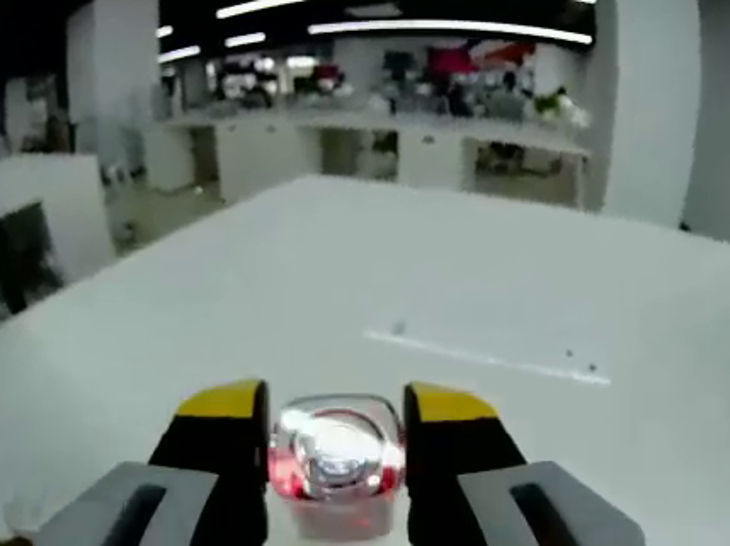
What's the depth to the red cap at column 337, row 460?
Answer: 3.2 inches
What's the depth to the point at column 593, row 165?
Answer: 89.2 inches
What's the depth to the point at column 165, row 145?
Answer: 120.7 inches
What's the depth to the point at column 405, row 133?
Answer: 82.7 inches
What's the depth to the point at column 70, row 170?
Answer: 53.3 inches
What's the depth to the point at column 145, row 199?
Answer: 120.8 inches
